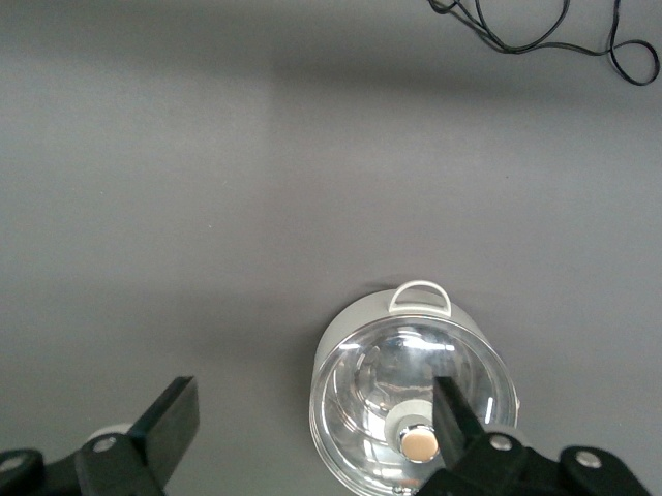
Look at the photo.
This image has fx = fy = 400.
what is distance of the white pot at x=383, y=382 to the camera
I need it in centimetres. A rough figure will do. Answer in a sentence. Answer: In camera coordinates, the white pot at x=383, y=382 has a depth of 58 centimetres.
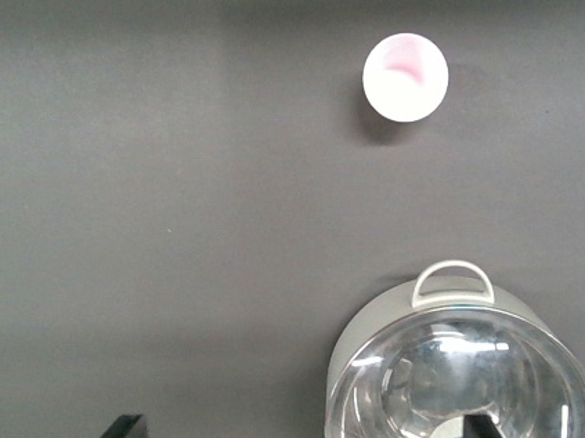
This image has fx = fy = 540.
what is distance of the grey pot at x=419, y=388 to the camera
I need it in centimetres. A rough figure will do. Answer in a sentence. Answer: In camera coordinates, the grey pot at x=419, y=388 has a depth of 56 centimetres.
